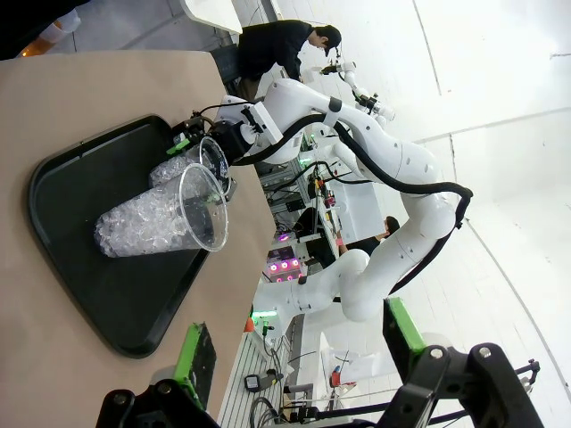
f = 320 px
The distance between the lens and the surface at (x=95, y=347) is 0.298m.
The tray at (x=108, y=295) has a depth from the camera of 0.339m.
Along the camera's viewing axis, the surface at (x=284, y=242) is 2.934m out.
The surface at (x=484, y=248) is at a depth of 3.315m.
Weighing the surface at (x=408, y=356) against the surface at (x=145, y=297) for camera distance, the nearer is the surface at (x=408, y=356).
The estimated distance from the surface at (x=99, y=362) to the tray at (x=108, y=295) is 0.082m.
The camera's distance to the surface at (x=99, y=362) comes out to 0.298m.
